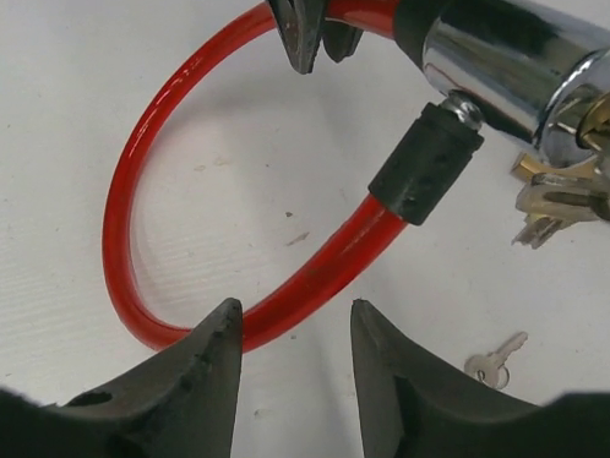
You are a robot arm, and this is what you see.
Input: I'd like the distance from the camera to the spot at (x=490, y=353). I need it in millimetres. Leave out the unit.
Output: 262
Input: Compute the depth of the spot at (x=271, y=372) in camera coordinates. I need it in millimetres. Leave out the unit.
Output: 244
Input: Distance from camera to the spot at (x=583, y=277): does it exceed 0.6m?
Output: No.
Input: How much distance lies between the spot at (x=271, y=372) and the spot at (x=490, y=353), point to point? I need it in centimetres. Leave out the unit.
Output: 12
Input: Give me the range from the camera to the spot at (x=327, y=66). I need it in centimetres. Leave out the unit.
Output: 33
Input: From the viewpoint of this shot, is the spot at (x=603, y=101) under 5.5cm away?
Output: No.
